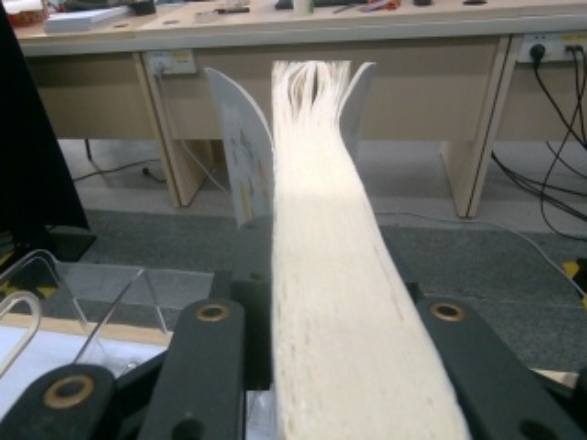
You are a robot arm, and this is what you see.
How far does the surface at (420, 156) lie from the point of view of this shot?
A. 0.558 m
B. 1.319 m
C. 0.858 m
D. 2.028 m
D. 2.028 m
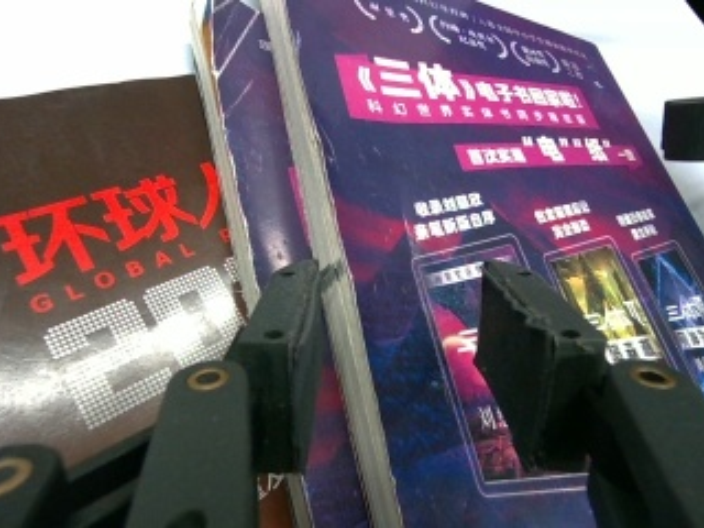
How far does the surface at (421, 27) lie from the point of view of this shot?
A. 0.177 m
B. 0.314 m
A. 0.177 m
